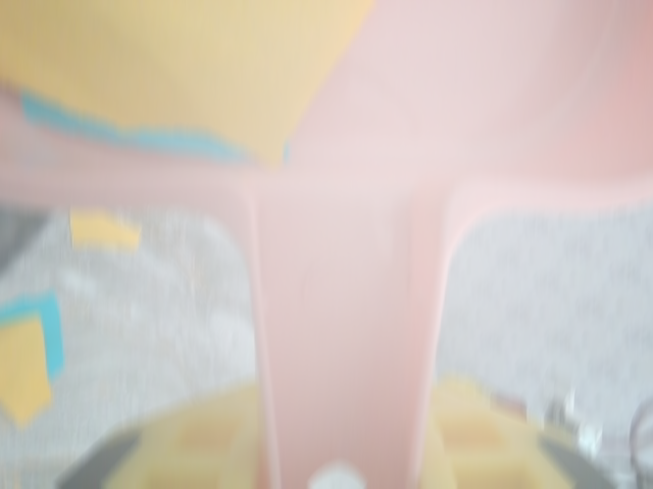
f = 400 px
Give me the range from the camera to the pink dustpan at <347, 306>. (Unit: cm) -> 5.7 cm
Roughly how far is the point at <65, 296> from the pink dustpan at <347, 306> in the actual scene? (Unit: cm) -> 34.9 cm
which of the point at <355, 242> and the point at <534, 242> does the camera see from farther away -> The point at <534, 242>
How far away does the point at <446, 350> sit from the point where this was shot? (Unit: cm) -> 90.0 cm
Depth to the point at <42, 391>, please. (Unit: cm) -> 30.1 cm
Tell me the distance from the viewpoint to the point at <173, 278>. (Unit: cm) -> 40.6 cm
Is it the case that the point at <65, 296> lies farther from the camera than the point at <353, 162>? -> Yes
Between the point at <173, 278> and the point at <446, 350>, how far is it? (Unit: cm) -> 68.0 cm
